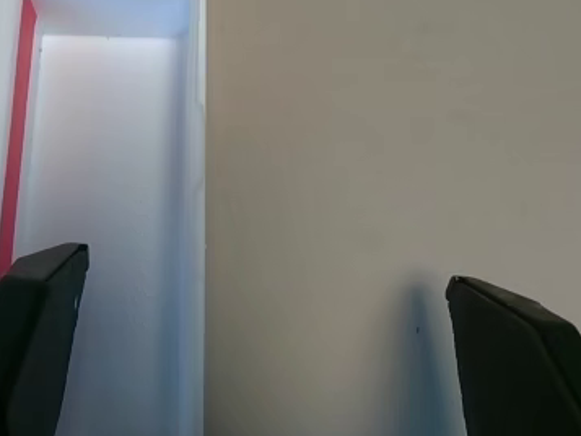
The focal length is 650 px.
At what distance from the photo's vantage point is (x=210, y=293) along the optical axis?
0.423ft

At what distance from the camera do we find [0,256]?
0.120 meters

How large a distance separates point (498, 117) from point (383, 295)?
0.162 ft

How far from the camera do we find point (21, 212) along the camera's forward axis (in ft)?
0.416

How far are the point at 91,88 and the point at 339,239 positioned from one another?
63 mm

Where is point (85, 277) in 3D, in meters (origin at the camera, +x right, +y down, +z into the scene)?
(-0.042, 0.012, 0.127)

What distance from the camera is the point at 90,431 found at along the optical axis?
0.376 ft

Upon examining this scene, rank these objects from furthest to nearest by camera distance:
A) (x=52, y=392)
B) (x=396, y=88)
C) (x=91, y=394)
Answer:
(x=396, y=88) > (x=91, y=394) > (x=52, y=392)

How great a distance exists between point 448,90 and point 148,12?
0.227 feet

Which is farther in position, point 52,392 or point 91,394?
point 91,394

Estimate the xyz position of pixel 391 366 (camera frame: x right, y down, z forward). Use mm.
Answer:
(19, 29, 127)

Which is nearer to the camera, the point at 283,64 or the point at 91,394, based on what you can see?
the point at 91,394

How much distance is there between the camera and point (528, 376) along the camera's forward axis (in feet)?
0.312

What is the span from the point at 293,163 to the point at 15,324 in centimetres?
7.3

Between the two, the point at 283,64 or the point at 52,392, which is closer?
the point at 52,392

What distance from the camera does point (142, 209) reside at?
133 mm

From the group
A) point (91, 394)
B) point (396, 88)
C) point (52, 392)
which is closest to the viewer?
point (52, 392)

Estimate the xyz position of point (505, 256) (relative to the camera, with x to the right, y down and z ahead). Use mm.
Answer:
(44, 8, 137)

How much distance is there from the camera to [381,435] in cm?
12.2

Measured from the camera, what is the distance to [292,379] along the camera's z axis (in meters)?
0.124

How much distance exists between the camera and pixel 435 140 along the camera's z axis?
0.145 m

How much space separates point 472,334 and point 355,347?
0.079ft
